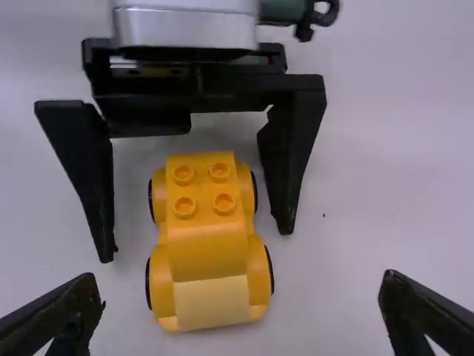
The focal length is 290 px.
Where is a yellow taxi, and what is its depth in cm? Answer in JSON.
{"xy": [206, 245], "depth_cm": 11.7}
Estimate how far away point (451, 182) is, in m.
0.208
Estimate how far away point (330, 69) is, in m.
0.274
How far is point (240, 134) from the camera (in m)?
0.223
